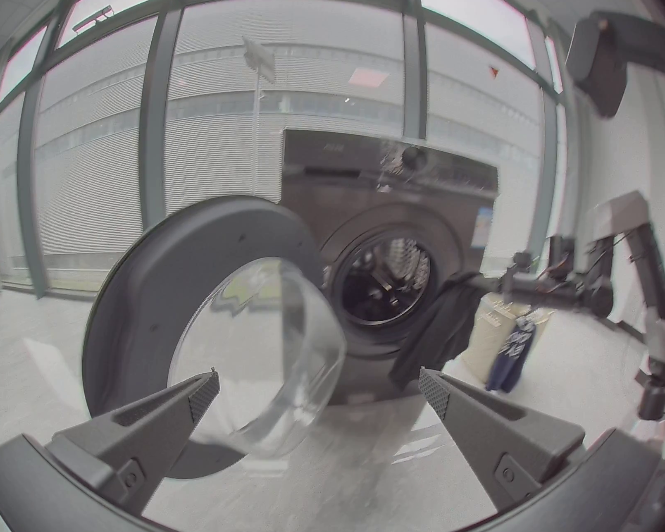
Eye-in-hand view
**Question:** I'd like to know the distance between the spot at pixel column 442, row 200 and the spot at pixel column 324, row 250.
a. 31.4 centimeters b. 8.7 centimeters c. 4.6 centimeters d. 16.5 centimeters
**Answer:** a

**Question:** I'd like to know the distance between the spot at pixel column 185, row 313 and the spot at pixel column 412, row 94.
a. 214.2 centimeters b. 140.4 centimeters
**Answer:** b

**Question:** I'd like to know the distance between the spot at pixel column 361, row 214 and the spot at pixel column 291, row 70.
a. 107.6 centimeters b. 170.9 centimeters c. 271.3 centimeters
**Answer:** a

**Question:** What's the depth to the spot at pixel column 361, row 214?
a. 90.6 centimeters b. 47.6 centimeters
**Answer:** b

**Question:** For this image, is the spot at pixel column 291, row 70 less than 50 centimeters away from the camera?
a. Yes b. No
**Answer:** b

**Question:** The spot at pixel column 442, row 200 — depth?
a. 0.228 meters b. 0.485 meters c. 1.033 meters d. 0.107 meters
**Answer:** b

